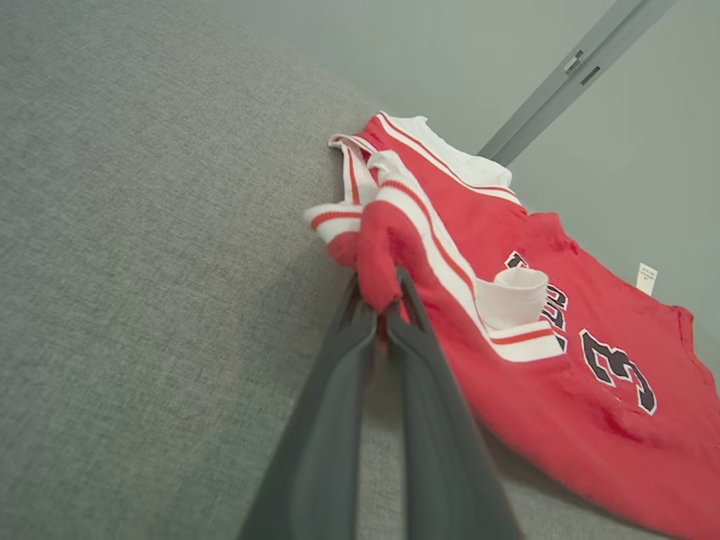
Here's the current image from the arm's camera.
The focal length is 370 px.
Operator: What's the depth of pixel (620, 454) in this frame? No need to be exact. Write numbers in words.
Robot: two hundred three millimetres
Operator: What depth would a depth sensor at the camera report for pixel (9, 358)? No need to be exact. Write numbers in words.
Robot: one hundred six millimetres
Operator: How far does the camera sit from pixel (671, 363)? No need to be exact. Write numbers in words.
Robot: three hundred twenty-four millimetres
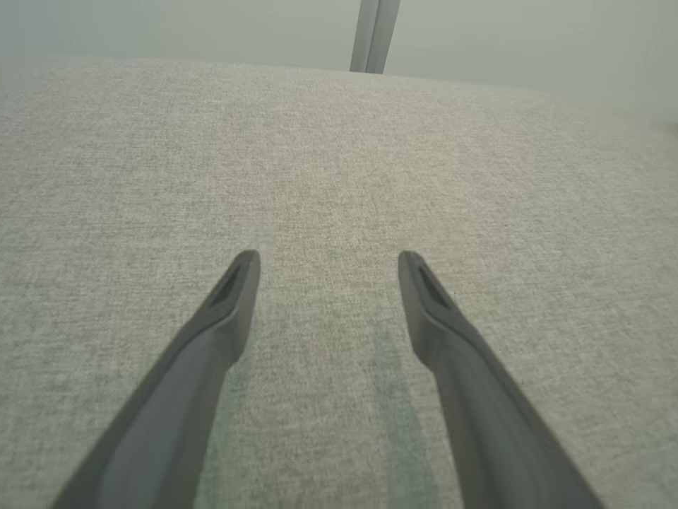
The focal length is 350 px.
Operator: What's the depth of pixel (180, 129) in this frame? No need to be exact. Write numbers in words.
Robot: one hundred eighty-seven millimetres
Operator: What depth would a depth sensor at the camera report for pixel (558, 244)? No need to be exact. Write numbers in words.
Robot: one hundred seventy-one millimetres
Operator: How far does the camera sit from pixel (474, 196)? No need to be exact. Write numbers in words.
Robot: one hundred eighty-five millimetres
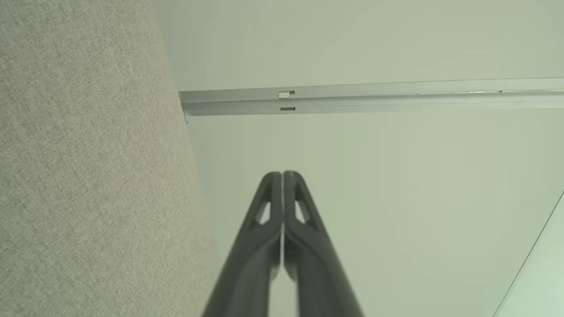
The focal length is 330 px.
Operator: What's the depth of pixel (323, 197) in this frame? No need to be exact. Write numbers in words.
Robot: nine hundred twelve millimetres
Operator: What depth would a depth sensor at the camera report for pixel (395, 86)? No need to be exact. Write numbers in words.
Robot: seven hundred twelve millimetres
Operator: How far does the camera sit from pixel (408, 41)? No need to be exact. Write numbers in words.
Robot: six hundred fifty-four millimetres
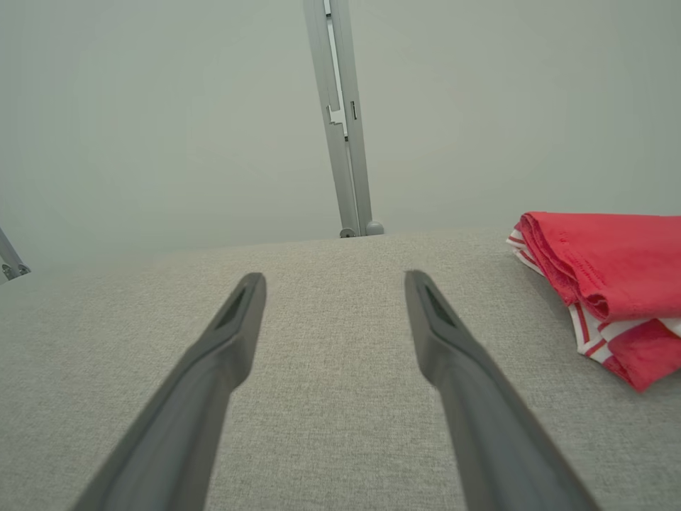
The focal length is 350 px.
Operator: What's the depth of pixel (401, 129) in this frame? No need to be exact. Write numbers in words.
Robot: seven hundred seven millimetres
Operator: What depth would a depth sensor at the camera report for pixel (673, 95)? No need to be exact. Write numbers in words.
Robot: six hundred twenty-one millimetres
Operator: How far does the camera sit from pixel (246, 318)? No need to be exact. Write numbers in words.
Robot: ninety millimetres
